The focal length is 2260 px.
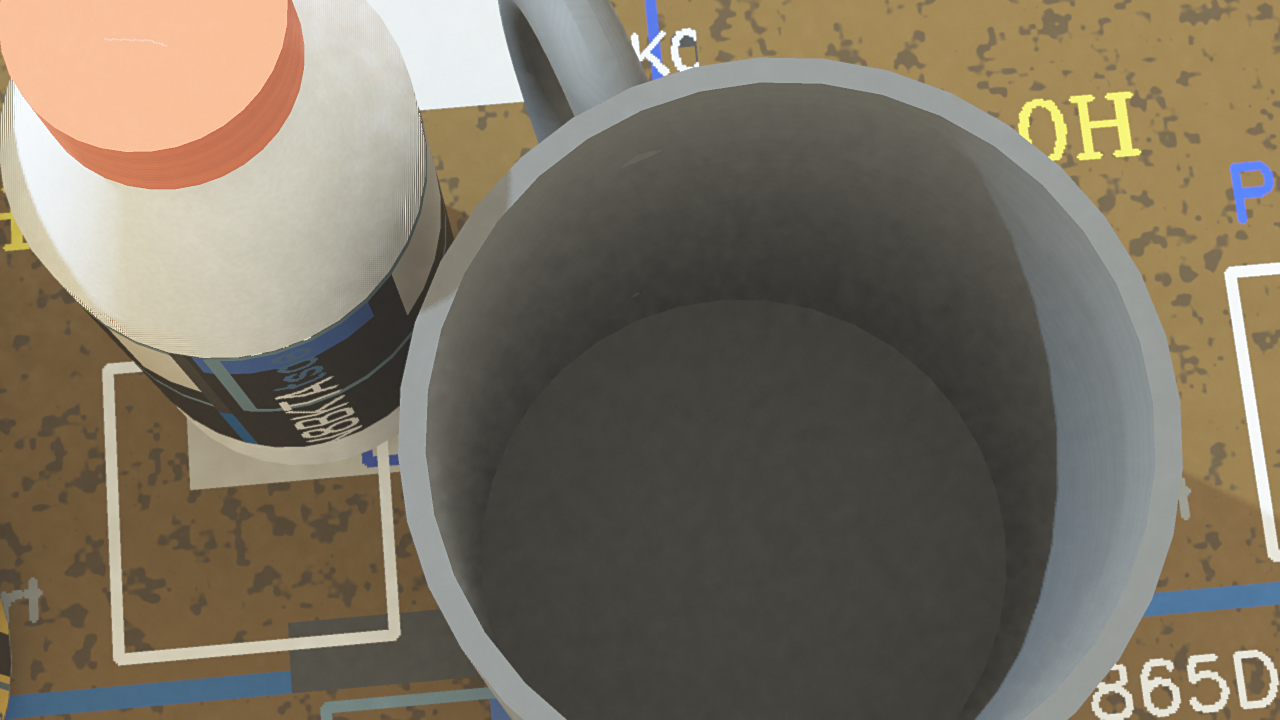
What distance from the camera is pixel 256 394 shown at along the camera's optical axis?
0.299 meters

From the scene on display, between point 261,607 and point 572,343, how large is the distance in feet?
0.205

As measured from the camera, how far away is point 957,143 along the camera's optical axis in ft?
0.852

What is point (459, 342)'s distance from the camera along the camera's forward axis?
10.43 inches

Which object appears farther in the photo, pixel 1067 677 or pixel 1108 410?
pixel 1108 410

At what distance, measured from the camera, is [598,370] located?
0.349 m

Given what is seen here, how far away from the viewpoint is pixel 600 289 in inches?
12.63

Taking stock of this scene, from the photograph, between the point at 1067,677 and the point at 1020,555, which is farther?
the point at 1020,555

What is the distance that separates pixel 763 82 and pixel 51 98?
0.078 meters

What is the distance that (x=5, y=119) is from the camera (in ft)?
0.881

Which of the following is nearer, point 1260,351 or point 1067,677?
point 1067,677

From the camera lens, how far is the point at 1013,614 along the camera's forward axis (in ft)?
1.078

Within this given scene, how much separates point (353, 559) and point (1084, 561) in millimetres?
120

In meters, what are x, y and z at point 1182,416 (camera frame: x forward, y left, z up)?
(0.352, -0.085, -0.009)

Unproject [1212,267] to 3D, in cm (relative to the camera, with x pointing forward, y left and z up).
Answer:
(35.8, -9.1, 1.5)

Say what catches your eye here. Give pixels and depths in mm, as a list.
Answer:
- mug (782, 402): 348 mm

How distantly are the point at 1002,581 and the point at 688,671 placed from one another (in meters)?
0.050

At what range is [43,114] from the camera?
0.762ft
